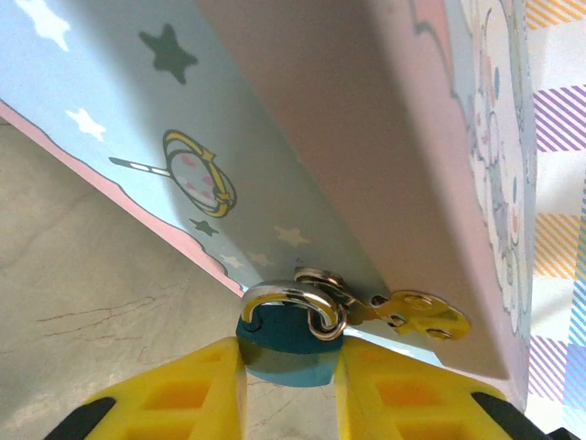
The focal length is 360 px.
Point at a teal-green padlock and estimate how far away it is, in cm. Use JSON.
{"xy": [291, 324], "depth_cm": 8.2}
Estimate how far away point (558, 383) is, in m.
0.502
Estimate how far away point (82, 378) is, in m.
0.098
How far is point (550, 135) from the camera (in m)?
0.505
